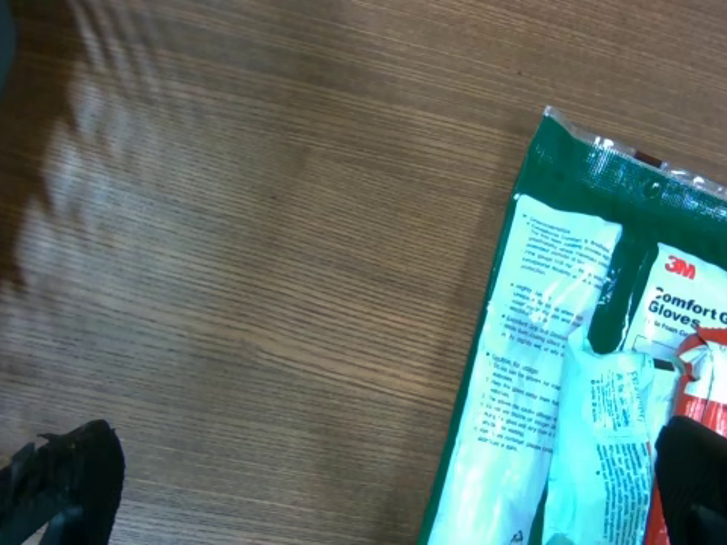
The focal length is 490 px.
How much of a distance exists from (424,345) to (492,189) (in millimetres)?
85

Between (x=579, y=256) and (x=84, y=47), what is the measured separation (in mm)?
253

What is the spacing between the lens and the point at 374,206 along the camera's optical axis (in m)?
0.238

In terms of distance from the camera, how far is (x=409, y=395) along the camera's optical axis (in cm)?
22.6

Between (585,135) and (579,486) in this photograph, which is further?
(585,135)

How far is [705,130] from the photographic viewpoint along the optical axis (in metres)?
0.257

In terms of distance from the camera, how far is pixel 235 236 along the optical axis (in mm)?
231

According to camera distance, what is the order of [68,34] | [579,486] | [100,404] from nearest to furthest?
1. [579,486]
2. [100,404]
3. [68,34]

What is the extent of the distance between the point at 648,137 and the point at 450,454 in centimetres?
19.7

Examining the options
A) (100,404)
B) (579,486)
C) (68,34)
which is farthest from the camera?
(68,34)

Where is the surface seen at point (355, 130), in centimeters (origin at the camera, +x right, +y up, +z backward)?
(-0.4, 7.0, -24.3)

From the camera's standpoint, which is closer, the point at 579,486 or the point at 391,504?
the point at 579,486

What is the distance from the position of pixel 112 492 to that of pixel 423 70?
22.8cm

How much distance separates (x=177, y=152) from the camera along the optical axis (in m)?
0.236

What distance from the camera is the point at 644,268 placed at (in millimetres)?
223

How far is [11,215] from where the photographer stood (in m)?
0.227

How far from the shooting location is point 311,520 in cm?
21.6

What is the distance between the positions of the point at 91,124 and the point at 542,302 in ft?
0.731

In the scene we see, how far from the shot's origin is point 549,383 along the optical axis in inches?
8.37

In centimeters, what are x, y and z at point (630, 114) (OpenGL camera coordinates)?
(14.5, 8.6, -25.5)

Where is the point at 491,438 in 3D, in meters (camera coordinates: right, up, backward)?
(0.055, -0.072, -0.208)

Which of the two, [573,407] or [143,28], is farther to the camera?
[143,28]
